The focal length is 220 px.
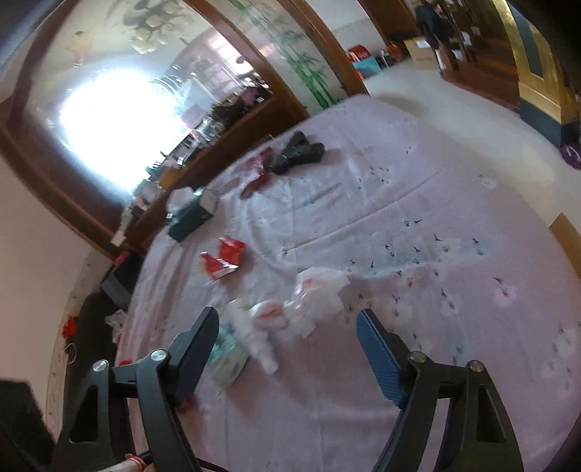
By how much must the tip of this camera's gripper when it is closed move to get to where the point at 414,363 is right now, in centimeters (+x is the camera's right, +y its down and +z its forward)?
(4.6, 0.4, -6.5)

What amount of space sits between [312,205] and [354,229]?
92 mm

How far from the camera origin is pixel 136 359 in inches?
15.22

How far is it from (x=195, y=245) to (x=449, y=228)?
48.8 cm

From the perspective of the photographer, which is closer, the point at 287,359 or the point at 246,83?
the point at 287,359

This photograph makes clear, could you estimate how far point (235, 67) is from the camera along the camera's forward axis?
2.359ft

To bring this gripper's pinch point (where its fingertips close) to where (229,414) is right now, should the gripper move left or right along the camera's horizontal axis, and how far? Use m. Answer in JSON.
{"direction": "left", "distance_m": 0.066}

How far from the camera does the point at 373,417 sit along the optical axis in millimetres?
127

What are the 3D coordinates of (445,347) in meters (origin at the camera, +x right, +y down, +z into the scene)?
(0.120, 0.072, 0.124)

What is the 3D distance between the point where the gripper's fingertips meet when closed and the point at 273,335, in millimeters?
116

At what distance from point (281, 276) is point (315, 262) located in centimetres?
4.9

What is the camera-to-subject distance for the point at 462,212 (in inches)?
6.53

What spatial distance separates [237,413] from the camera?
195mm

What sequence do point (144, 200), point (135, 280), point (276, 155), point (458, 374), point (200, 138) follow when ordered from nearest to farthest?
point (458, 374) < point (276, 155) < point (200, 138) < point (144, 200) < point (135, 280)

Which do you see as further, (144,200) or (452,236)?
(144,200)

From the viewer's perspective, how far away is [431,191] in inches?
7.97

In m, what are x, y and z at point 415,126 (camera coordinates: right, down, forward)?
(0.207, -0.200, 0.271)

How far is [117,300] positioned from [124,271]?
18.3 cm

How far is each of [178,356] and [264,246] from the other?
265 millimetres

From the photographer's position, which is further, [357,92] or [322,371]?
[357,92]

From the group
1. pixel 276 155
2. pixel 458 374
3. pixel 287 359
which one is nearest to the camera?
pixel 458 374

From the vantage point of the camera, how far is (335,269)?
232 millimetres

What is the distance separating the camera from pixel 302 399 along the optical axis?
0.556ft

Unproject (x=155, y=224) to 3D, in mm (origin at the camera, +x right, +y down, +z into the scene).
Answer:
(-667, -136, 992)

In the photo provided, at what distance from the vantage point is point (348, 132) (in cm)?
37.6

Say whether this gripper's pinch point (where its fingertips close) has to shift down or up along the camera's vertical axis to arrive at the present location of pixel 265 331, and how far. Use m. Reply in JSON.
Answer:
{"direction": "down", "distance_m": 0.047}

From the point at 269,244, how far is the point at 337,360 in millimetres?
198
